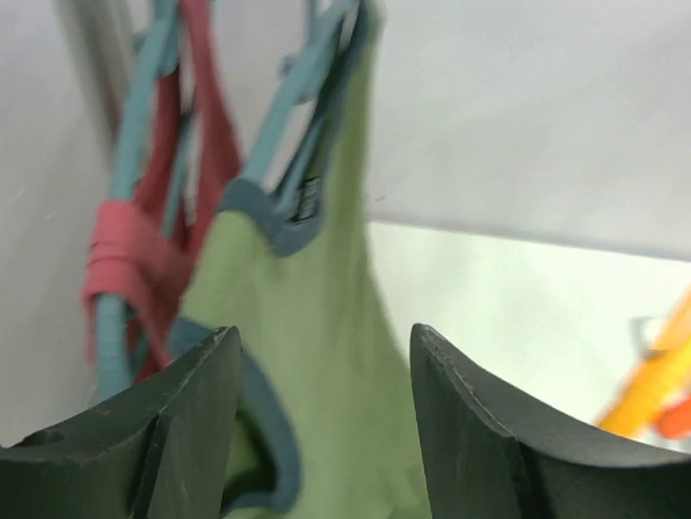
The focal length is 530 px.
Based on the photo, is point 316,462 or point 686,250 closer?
point 316,462

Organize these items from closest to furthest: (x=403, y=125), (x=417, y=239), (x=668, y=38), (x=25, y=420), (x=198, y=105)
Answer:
(x=198, y=105) < (x=25, y=420) < (x=668, y=38) < (x=403, y=125) < (x=417, y=239)

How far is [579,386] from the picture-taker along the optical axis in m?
0.705

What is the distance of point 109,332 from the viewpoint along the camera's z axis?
214 millimetres

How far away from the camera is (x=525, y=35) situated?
0.597 meters

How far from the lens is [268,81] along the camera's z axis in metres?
0.667

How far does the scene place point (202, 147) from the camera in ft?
1.147

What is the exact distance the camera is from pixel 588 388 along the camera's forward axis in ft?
2.313

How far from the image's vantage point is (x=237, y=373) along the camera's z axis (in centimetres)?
14.2

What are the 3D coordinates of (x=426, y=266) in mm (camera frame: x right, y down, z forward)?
(119, 10, 797)

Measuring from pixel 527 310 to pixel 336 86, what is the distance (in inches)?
20.99

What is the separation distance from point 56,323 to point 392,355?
0.379 m

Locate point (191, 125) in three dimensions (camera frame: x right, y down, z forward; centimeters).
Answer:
(-10.1, -8.8, 34.4)

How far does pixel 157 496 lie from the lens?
0.077 metres

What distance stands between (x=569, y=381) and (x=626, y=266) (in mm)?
245

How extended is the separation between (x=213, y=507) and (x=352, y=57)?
0.287 metres

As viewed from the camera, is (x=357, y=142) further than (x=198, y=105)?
Yes

